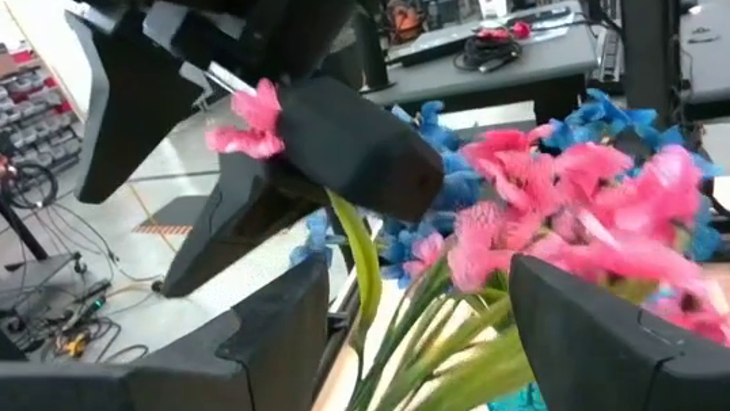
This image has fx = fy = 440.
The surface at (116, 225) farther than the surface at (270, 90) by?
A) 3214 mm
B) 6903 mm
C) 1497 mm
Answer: A
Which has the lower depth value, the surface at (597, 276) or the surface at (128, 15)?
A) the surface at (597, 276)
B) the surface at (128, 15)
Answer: A
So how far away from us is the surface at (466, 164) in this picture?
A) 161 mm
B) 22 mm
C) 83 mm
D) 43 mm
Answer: A
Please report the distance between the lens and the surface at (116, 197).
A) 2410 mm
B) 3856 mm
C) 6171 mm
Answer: B
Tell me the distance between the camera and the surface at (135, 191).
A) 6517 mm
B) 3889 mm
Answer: B
